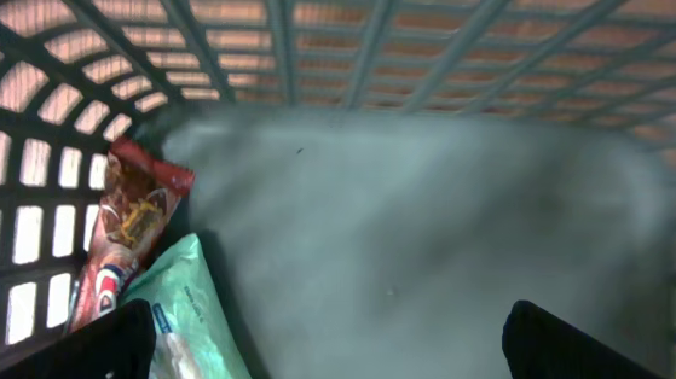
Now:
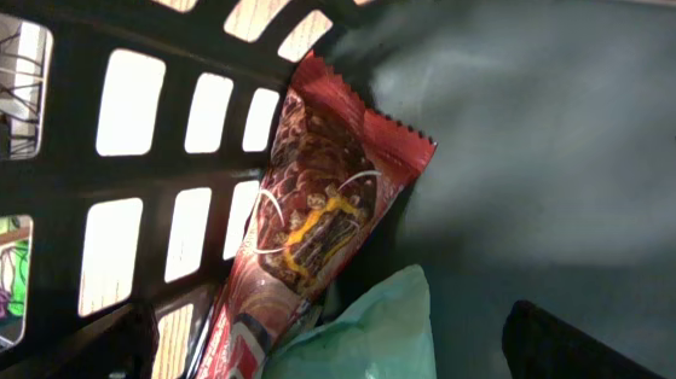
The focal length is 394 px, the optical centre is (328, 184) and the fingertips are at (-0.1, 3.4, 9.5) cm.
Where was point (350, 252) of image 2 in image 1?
[157, 232]
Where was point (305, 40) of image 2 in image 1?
[116, 130]
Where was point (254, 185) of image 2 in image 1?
[95, 206]
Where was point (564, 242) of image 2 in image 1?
[266, 207]
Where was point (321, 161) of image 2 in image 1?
[133, 187]
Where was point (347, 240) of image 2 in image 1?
[154, 225]
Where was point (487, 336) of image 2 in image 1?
[239, 266]
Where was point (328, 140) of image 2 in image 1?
[135, 177]
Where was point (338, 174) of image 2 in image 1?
[143, 192]
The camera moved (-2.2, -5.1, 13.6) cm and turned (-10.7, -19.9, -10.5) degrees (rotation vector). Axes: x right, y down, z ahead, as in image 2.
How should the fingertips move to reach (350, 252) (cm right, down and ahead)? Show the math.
In image 1: (157, 232)
Lens distortion: small
Without the rotation = (157, 232) rotated by (10.7, 19.9, 10.5) degrees = (304, 140)
Disparity in y = 140 - 252 = -112 px
Pixels from centre = 140 - 184 = -44 px
Depth = (focal length · move down - pixels from centre · move ahead) / disparity = (394 · (-5.1) - (-44) · 13.6) / (-112) = (-2009.4 - (-598.4)) / (-112) = -1411 / (-112) = 12.6 cm
Right of the camera = (x - centre x) · depth / focal length = (350 - 328) · 12.6 / 394 = 0.7 cm
Down from the camera = (y - centre y) · depth / focal length = (252 - 184) · 12.6 / 394 = 2.2 cm
Offset = (right, down, depth) - fingertips = (0.7, 2.2, 12.6) - (-0.1, 3.4, 9.5) = (0.8, -1.2, 3.1) cm
Between the fingers? no
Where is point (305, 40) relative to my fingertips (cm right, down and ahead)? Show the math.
In image 1: (116, 130)
Lens distortion: small, but the point shifts too little to triangulate reliably
Estimated depth ≈ 13.0 cm
Right of the camera = (x - centre x) · depth / focal length = (305 - 328) · 13.0 / 394 = -0.8 cm
Down from the camera = (y - centre y) · depth / focal length = (40 - 184) · 13.0 / 394 = -4.8 cm
Offset = (right, down, depth) - fingertips = (-0.8, -4.8, 13.0) - (-0.1, 3.4, 9.5) = (-0.7, -8.2, 3.5) cm
Between the fingers? no
